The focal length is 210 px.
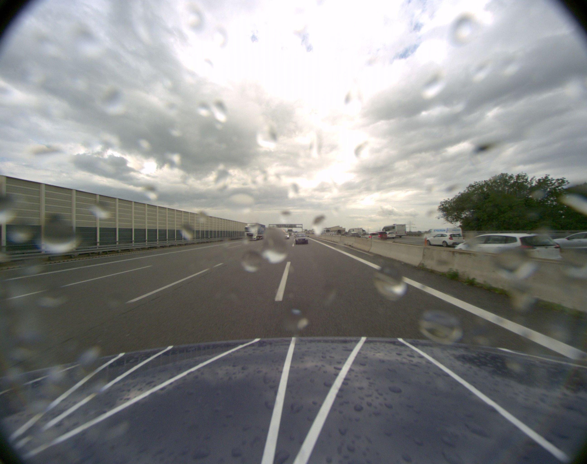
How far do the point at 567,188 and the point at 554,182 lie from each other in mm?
2789

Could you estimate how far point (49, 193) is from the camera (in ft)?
49.6

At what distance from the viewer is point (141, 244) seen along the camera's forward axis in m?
22.4

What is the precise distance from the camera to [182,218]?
107ft

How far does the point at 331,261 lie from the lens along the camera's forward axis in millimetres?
10977

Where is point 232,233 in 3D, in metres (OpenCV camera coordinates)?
(-17.54, -0.33, 58.11)

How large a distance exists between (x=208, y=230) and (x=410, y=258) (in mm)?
40086

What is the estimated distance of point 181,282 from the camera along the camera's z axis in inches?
287

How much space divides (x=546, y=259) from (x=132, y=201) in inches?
1260

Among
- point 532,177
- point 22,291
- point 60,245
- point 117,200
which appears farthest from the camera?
point 532,177

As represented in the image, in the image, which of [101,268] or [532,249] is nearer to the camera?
[532,249]

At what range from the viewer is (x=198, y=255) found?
1625cm

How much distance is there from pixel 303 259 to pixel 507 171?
83.7 m

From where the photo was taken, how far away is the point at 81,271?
34.4 ft

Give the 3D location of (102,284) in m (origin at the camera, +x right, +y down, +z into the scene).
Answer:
(-6.95, 1.82, 7.46)

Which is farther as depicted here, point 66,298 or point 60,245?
point 60,245

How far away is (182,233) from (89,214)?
14.6 meters

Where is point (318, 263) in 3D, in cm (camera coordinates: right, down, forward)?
(122, 147, 1035)

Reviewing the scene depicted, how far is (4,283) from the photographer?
324 inches

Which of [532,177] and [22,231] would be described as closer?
[22,231]

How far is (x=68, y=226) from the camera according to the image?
16359 millimetres

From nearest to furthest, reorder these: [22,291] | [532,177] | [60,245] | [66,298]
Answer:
[66,298], [22,291], [60,245], [532,177]

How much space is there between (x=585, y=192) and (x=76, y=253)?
97720 mm
